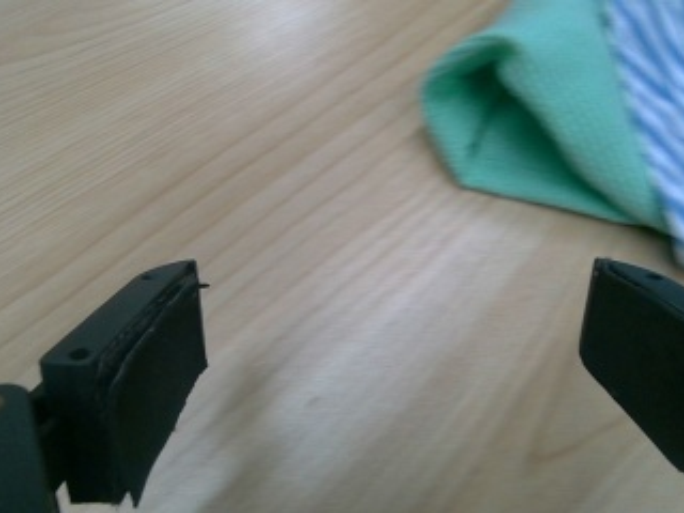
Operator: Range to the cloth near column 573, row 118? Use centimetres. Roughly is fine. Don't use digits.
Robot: fourteen centimetres
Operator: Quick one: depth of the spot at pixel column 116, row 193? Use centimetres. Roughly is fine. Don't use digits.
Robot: fifteen centimetres
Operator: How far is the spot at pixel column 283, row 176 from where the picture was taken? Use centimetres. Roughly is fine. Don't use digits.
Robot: sixteen centimetres
